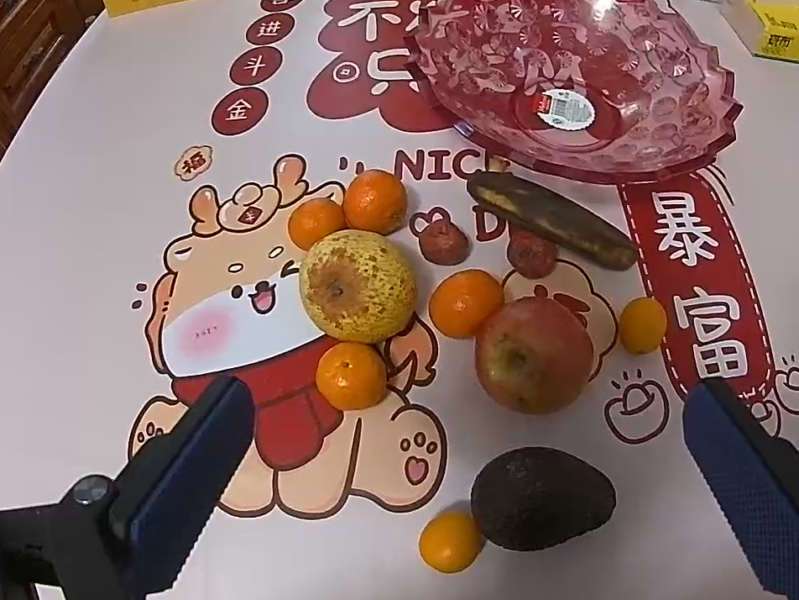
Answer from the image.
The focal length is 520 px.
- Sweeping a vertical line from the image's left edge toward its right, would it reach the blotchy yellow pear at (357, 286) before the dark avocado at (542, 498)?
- Yes.
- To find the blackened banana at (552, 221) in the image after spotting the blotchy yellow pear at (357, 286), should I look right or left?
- Right.
